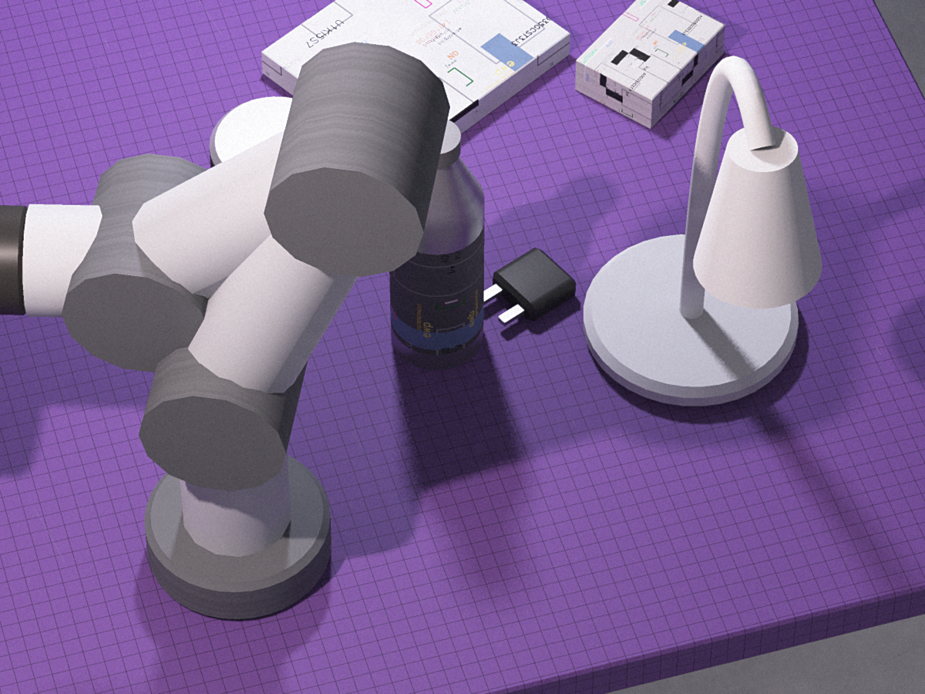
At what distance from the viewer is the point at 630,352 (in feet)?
8.006

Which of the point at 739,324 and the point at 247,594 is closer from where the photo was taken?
the point at 247,594

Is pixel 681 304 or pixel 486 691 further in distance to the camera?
pixel 681 304

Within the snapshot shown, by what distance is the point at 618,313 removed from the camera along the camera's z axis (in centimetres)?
246.1

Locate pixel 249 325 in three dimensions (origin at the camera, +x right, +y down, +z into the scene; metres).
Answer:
(-0.118, -0.012, 2.152)

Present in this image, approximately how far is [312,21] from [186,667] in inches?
20.45

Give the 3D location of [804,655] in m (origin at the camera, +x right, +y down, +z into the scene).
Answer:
(0.292, 0.264, 3.331)

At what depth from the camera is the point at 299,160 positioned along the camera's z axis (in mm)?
2033

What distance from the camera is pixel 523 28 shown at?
2617 mm

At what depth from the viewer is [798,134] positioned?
101.75 inches

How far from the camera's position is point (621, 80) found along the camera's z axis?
257.6 centimetres

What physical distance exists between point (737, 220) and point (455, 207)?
214mm

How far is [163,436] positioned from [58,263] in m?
0.115

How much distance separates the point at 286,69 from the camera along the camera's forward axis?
2.593 metres

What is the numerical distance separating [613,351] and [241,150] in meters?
0.285

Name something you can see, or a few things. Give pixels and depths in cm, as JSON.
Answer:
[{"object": "box", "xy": [650, 58], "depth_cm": 258.9}]

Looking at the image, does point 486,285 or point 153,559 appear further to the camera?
point 486,285

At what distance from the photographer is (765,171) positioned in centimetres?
218.7
